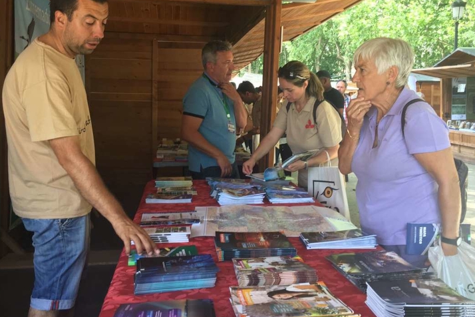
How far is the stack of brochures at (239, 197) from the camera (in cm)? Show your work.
Endpoints: (215, 196), (264, 196)
Real span ≈ 25.9 cm
Apparent span = 264 - 215 = 49 px
Focal length ≈ 420 px
Depth = focal length * real span / apparent span = 420 * 25.9 / 49 = 222.0 cm
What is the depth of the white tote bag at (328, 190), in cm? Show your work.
Endpoints: (336, 160), (344, 216)
Real span ≈ 32.8 cm
Apparent span = sqrt((344 - 336)^2 + (216 - 160)^2) = 57 px
Depth = focal length * real span / apparent span = 420 * 32.8 / 57 = 241.7 cm
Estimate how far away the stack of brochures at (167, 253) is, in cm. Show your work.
Endpoints: (127, 258), (197, 249)
Real span ≈ 23.7 cm
Apparent span = sqrt((197 - 127)^2 + (258 - 249)^2) = 71 px
Depth = focal length * real span / apparent span = 420 * 23.7 / 71 = 140.2 cm
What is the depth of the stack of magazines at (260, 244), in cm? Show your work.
Endpoints: (214, 246), (294, 246)
Real span ≈ 27.5 cm
Apparent span = 294 - 214 = 80 px
Depth = focal length * real span / apparent span = 420 * 27.5 / 80 = 144.4 cm
